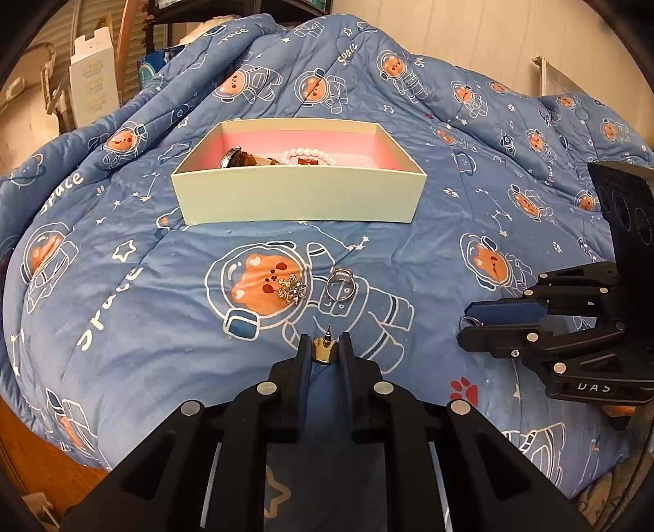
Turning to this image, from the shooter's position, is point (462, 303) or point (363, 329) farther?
point (462, 303)

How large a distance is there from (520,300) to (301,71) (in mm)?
455

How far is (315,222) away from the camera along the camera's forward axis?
19.7cm

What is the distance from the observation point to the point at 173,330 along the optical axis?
0.119 metres

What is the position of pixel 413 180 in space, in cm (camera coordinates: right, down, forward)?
(6.8, -7.4, 17.7)

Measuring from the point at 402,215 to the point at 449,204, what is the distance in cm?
9.2

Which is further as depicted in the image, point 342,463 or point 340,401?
point 340,401

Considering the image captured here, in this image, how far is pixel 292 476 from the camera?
8.0 centimetres

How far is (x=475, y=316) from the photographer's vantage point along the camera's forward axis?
15.0 centimetres

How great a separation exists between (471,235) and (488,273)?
5.3cm

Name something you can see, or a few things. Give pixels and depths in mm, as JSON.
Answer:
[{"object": "quilt", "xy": [409, 253], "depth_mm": 185}]

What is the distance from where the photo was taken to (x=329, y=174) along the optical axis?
6.66 inches

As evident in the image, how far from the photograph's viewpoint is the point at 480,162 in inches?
13.19

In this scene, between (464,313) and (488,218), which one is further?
(488,218)

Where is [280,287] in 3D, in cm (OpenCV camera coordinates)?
(-2.8, 0.7, 15.1)

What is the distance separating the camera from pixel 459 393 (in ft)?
0.361

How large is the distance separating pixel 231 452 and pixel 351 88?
1.722 ft

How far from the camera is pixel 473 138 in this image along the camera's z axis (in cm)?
45.7
